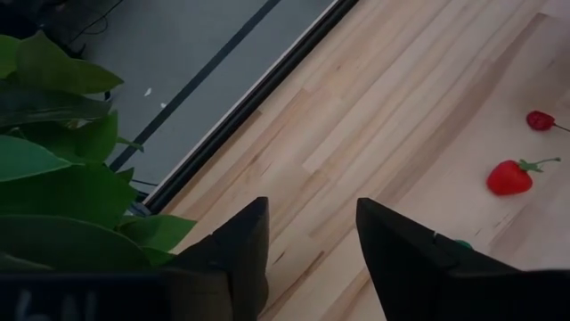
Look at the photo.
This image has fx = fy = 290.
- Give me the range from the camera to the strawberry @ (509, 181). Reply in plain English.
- That's 34.1 cm.
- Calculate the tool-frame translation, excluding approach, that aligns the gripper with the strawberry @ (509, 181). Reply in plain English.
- Move the gripper 25.5 cm right and 8.2 cm down.
